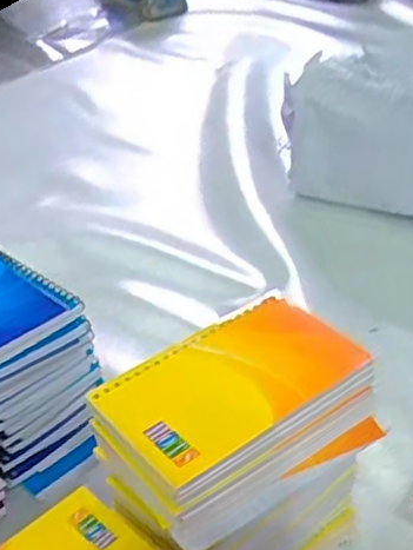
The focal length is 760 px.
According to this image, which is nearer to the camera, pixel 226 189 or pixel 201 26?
pixel 226 189

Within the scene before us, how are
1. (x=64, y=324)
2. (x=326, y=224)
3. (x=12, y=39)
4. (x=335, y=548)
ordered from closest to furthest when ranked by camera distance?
(x=335, y=548), (x=64, y=324), (x=326, y=224), (x=12, y=39)

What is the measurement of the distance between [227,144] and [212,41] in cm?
31.3

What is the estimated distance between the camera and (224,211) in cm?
81.0

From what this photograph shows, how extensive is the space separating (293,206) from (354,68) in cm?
14.5

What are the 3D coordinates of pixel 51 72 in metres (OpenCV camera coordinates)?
(-0.214, -0.275, 1.115)

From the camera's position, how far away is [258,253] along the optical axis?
735mm

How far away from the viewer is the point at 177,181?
0.894 meters

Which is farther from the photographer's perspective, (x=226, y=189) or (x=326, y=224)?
(x=226, y=189)

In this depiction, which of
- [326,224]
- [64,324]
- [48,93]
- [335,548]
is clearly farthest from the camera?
[48,93]

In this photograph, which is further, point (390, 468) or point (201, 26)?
point (201, 26)

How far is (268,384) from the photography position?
381 millimetres

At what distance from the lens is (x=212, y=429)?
0.361 metres

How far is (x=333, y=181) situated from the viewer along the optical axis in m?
0.761

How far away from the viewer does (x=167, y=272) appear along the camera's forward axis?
0.704 metres

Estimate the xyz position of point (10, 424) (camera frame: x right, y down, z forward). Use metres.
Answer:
(-0.131, 0.100, 0.501)

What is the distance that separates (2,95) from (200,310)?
0.582 meters

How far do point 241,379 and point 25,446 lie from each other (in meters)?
0.203

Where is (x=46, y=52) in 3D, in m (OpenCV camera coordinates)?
(-0.231, -0.316, 1.172)

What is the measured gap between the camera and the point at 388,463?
50.1 cm

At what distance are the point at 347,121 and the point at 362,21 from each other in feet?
1.642

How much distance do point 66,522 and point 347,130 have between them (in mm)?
470

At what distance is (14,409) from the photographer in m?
0.500
